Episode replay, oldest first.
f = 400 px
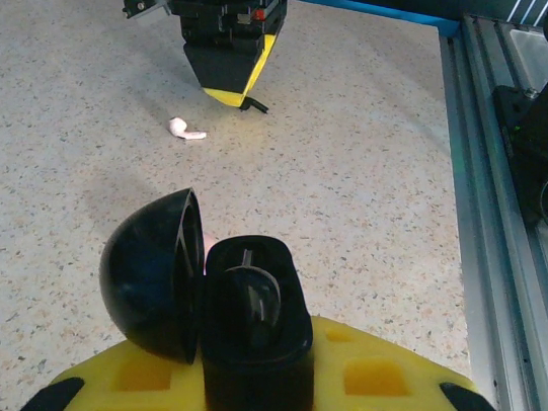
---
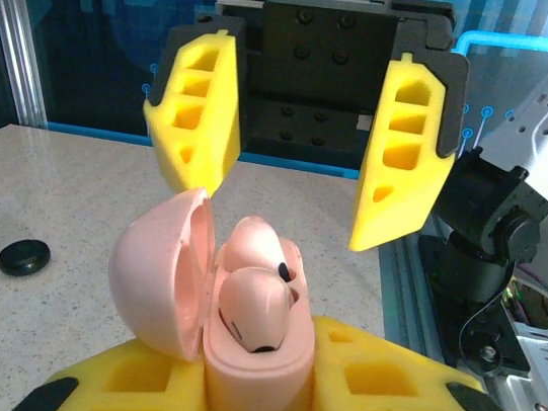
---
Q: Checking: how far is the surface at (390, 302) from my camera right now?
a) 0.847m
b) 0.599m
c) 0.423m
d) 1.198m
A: c
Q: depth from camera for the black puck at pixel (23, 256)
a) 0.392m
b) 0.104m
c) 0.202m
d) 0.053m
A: a
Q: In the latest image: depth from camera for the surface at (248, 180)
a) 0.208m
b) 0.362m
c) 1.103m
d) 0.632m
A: d
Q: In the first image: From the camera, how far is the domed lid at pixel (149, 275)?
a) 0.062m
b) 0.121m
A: a
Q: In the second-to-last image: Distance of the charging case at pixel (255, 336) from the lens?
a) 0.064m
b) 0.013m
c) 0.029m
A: a
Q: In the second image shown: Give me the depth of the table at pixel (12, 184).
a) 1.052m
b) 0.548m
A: b
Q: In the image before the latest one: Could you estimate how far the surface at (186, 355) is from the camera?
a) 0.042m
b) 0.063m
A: b
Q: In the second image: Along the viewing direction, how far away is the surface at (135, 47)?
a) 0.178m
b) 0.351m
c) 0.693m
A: c
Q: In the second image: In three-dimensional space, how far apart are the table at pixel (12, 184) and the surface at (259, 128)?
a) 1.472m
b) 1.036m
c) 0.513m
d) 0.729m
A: c
